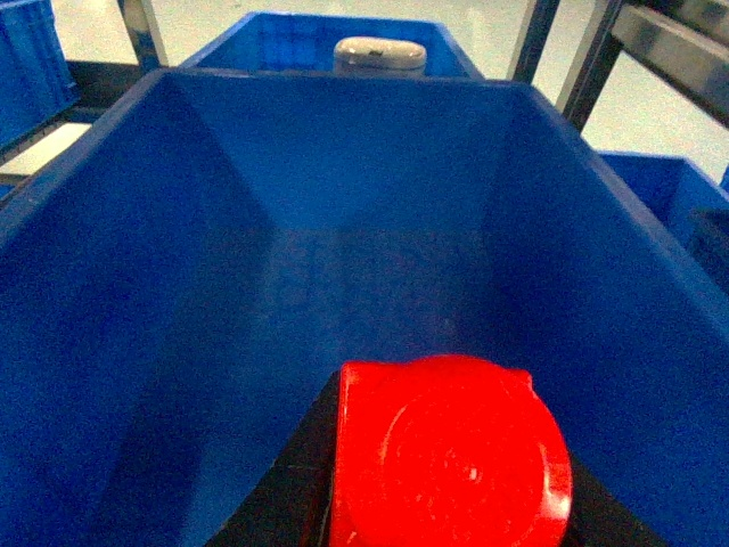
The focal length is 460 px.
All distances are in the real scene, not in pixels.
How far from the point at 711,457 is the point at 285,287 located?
0.352 meters

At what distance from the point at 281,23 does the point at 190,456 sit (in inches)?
29.26

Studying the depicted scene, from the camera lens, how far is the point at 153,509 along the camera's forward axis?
0.959ft

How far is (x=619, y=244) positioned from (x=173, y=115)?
1.230ft

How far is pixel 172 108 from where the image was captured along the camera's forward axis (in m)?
0.407

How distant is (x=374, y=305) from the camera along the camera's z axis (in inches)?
17.43

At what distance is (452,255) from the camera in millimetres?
506

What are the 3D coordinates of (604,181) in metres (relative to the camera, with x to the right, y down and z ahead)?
(0.150, -0.066, 0.297)

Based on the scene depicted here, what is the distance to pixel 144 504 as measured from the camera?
0.966ft

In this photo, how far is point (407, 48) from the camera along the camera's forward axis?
679 mm

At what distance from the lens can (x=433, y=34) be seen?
0.776m

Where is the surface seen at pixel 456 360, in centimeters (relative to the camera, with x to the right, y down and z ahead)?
(1.3, 1.3, 7.3)

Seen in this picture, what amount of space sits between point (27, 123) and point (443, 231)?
0.692 m

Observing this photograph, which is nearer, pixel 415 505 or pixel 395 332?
pixel 415 505

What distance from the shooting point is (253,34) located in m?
0.746

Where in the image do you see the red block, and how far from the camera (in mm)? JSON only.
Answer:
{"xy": [448, 457], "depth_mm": 64}

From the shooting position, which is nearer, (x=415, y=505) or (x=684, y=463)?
(x=415, y=505)

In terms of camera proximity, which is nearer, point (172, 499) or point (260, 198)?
point (172, 499)
